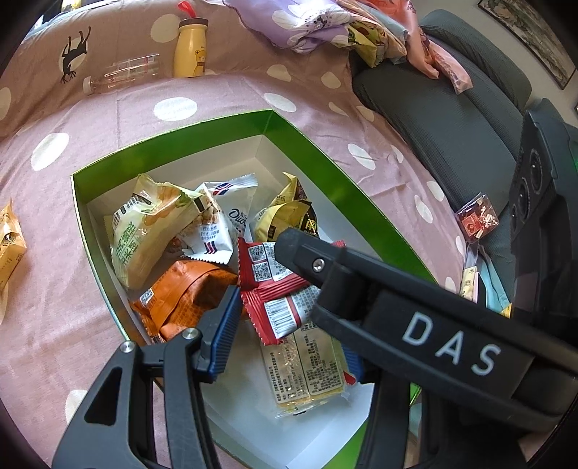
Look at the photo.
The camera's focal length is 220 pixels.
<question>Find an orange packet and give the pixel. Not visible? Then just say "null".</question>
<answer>(188, 289)</answer>
